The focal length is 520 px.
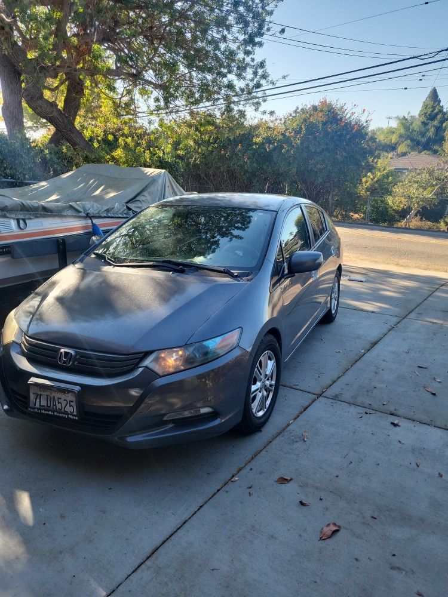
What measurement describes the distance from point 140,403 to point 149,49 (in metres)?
13.5

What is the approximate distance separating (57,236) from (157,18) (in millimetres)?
10207

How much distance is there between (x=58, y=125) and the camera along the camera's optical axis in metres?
14.6

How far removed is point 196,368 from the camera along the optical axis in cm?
309

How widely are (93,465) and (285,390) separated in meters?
1.83

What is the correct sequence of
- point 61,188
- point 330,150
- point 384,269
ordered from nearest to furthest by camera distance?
1. point 61,188
2. point 384,269
3. point 330,150

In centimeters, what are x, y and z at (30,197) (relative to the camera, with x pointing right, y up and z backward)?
(-238, 124, -639)

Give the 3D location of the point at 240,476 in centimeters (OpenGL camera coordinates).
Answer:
(10, -112, -327)

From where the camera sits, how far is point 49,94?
18.0 m

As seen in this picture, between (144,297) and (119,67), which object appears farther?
(119,67)

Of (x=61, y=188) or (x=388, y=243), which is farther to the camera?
(x=388, y=243)

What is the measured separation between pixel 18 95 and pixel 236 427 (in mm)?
14108

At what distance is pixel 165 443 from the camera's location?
3102 mm

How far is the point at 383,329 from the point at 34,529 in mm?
4670

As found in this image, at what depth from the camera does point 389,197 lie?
24641 millimetres

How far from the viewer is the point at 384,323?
21.5 feet

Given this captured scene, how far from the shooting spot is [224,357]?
3.21 metres

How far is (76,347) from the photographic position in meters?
3.13

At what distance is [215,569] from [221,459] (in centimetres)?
96

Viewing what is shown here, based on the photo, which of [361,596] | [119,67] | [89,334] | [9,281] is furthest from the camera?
[119,67]

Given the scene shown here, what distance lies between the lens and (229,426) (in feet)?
10.9

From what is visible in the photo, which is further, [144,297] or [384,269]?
[384,269]

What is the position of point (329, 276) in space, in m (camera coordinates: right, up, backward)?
(1.19, 0.25, -5.86)
